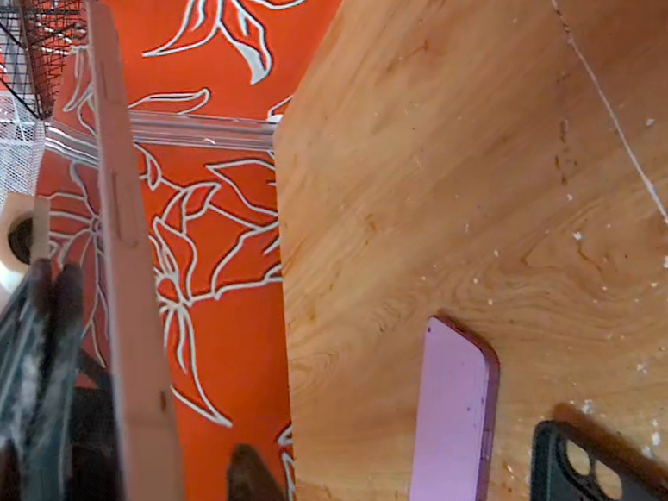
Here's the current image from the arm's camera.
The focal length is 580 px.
the purple phone at (x=453, y=450) camera distance - 44.1 centimeters.
more distant: the spot at pixel (x=510, y=387) or the spot at pixel (x=320, y=310) - The spot at pixel (x=320, y=310).
camera-to-spot at pixel (x=357, y=86) distance - 60.8 centimeters.
the spot at pixel (x=34, y=447) depth - 10.9 centimeters.
viewer distance to the spot at pixel (x=418, y=322) - 49.6 centimeters.
the spot at pixel (x=646, y=109) distance to camera - 31.2 centimeters.
camera depth of the spot at pixel (x=563, y=90) - 35.5 centimeters.
